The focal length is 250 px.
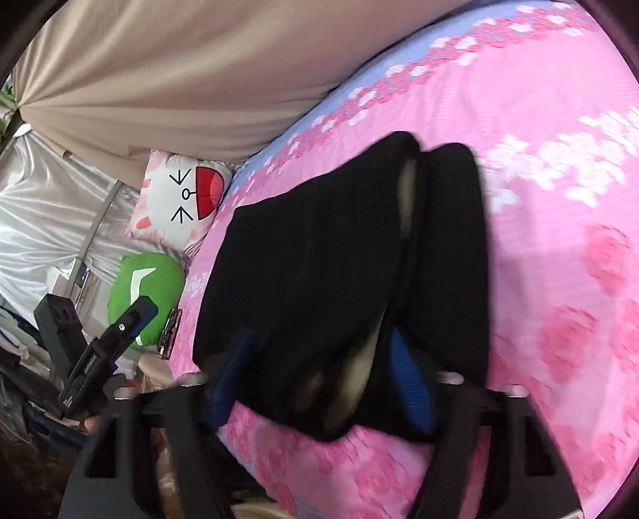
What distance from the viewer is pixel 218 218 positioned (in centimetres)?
74.9

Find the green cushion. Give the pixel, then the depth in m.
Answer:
(163,283), 0.720 m

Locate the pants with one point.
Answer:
[320,260]

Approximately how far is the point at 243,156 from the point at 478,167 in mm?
758

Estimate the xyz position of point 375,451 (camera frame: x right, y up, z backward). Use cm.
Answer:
(3.1, -10.7, -11.2)

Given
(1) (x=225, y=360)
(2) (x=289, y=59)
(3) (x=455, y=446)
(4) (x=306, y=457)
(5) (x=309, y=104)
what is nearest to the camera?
(3) (x=455, y=446)

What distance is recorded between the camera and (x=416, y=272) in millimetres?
126

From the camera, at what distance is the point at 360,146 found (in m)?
0.28

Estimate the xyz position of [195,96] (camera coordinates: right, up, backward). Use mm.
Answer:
(-295, 402, -415)

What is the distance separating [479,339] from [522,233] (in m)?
0.06

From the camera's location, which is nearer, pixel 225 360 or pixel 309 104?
pixel 225 360

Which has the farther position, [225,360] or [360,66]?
[360,66]

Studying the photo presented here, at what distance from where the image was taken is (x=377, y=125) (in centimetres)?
26.7

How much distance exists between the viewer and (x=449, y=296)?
0.372ft

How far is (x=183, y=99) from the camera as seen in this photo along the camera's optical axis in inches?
16.68

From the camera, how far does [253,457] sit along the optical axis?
0.18m

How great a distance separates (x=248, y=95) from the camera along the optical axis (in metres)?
0.44

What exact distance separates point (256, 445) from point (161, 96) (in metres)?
0.70
